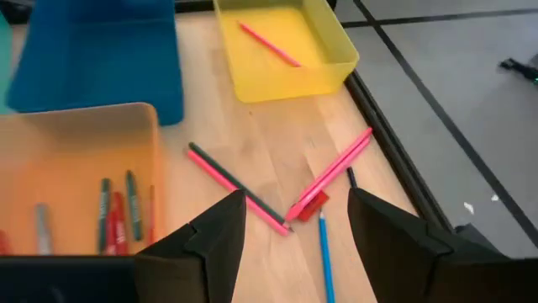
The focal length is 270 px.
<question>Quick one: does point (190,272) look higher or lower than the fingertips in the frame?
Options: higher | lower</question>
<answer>lower</answer>
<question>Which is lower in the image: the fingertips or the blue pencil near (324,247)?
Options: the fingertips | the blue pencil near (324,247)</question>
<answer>the blue pencil near (324,247)</answer>
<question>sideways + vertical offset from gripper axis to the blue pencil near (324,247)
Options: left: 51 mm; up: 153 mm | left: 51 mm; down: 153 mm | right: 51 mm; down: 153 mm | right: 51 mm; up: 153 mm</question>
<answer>right: 51 mm; down: 153 mm</answer>
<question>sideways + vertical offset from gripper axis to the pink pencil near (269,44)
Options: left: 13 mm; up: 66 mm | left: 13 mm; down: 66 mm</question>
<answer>left: 13 mm; up: 66 mm</answer>
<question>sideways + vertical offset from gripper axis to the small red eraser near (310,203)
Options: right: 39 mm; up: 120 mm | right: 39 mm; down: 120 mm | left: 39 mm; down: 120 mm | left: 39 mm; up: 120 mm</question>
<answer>right: 39 mm; down: 120 mm</answer>
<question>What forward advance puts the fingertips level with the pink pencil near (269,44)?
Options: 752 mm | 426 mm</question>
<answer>426 mm</answer>
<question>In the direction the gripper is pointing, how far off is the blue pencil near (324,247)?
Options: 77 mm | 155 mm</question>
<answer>155 mm</answer>
